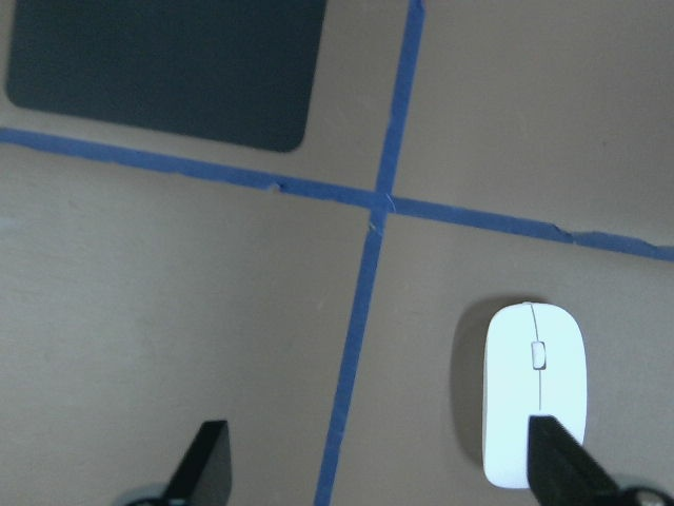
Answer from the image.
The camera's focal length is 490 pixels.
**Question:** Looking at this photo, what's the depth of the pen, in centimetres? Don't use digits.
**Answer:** Not in the image.

